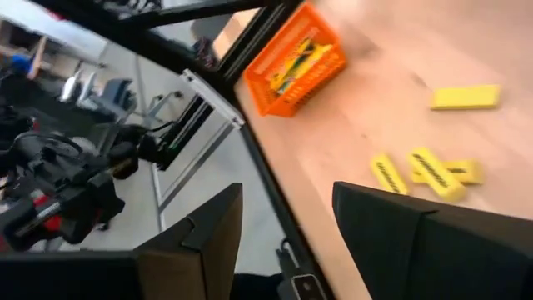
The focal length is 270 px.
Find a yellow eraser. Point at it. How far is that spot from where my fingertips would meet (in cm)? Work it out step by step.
Where the fingertips would meet: pixel (291, 196), depth ≈ 10.9 cm
Yellow eraser: pixel (426, 163), depth ≈ 27.2 cm
Ahead = object depth - fingertip depth = 27.2 - 10.9 = 16.3 cm
Right of the fingertips ≈ 15.2 cm
Down from the fingertips ≈ -0.4 cm
Straight-line distance = √(ahead² + right² + down²) = √(16.3² + 15.2² + (-0.4)²) = 22.3 cm
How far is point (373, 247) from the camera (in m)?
0.075
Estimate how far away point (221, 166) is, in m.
1.961
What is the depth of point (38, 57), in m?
4.253
